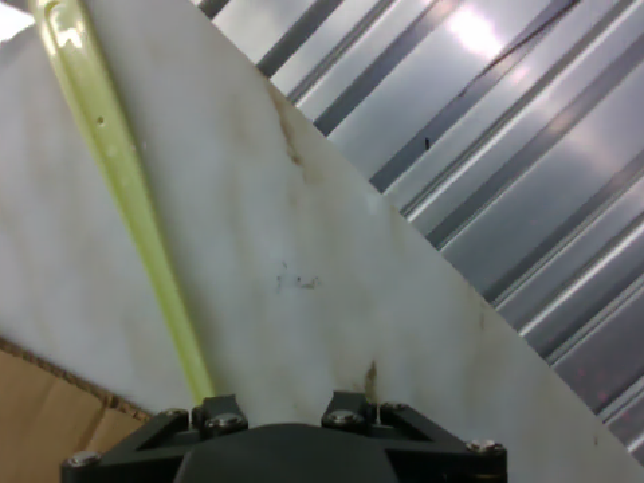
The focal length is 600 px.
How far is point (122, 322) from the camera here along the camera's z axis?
0.314 meters

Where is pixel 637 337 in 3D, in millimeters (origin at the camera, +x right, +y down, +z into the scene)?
(155, 47, 307)

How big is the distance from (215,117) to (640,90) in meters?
0.203

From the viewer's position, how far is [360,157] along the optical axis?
30.1 centimetres

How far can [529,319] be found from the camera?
308 mm

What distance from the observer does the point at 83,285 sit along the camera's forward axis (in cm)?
31.3

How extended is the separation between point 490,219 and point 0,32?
0.262 m

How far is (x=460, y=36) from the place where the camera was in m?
0.293

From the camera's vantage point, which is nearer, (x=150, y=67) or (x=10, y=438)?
(x=150, y=67)

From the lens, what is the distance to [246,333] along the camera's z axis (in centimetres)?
31.3

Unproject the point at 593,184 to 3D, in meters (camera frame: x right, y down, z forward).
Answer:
(0.131, -0.027, 0.299)

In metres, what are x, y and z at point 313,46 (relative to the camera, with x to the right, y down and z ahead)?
(-0.004, -0.095, 0.296)

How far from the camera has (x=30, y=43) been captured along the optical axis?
29.9 centimetres

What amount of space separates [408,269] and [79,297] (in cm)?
17.1

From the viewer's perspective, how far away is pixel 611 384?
0.310m

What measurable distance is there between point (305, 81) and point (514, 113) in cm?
10.2

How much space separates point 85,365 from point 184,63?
16.5 centimetres

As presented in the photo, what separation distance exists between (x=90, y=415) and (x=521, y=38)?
0.288 metres

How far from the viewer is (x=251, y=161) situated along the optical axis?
30.2 cm
